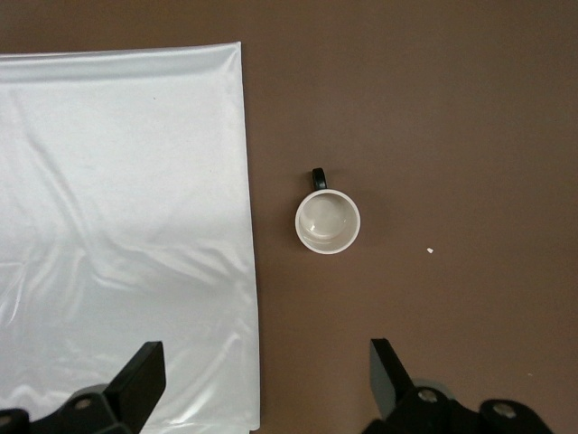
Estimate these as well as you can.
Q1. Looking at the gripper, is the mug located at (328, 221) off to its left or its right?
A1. Confirmed: right.

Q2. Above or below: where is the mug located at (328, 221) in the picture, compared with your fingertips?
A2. In the picture, the mug located at (328, 221) is above the fingertips.

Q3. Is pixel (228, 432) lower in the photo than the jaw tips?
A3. Yes.

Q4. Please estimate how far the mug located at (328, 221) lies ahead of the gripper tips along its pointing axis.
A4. Approximately 43.5 cm.

